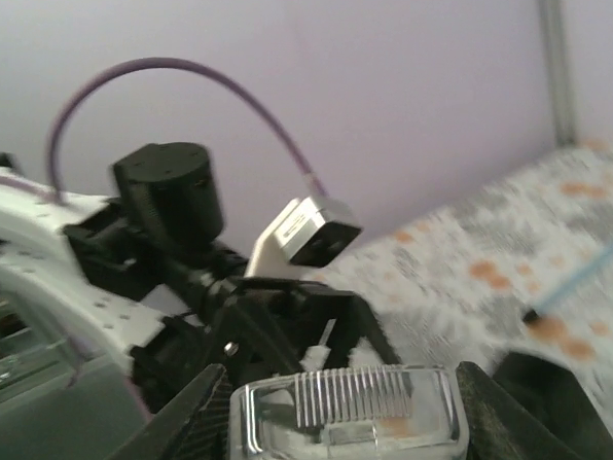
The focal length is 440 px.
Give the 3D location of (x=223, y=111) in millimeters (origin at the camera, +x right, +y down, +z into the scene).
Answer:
(-129, -187, 711)

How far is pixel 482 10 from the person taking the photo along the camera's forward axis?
734mm

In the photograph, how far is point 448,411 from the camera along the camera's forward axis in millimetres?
64

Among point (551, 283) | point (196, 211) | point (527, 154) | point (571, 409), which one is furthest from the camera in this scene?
point (527, 154)

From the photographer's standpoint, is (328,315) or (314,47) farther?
(314,47)

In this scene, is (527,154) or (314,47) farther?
(527,154)

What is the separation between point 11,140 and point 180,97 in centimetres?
24.5

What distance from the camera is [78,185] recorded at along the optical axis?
0.70 meters

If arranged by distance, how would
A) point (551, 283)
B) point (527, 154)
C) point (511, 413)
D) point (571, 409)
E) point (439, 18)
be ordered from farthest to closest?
point (527, 154), point (439, 18), point (551, 283), point (571, 409), point (511, 413)

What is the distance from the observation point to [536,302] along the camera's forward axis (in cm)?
51.9

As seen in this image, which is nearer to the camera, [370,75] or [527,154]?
[370,75]

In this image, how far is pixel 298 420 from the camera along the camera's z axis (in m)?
0.06

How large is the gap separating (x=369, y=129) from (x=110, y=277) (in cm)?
53.1

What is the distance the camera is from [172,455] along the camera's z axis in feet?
0.20

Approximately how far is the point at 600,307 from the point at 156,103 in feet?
2.16

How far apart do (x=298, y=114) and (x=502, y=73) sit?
0.39 meters

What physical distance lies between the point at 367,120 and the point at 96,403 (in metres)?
0.67

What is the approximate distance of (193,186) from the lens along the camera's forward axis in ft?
0.97

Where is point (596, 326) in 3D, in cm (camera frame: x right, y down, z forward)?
(31.6, 10.5, 45.5)

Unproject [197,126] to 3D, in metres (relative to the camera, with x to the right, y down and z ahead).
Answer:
(-0.169, -0.163, 0.710)

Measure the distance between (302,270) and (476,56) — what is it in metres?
0.65

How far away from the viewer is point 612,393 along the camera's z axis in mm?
387

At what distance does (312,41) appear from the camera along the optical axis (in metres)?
0.70
